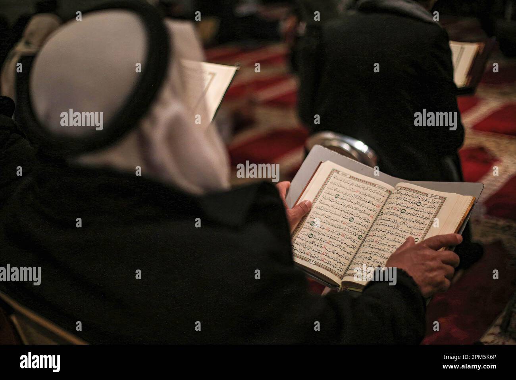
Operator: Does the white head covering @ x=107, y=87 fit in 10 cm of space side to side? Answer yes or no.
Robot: No
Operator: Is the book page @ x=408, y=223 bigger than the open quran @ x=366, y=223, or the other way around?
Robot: The open quran
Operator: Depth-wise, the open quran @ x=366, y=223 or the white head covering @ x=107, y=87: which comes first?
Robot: The white head covering
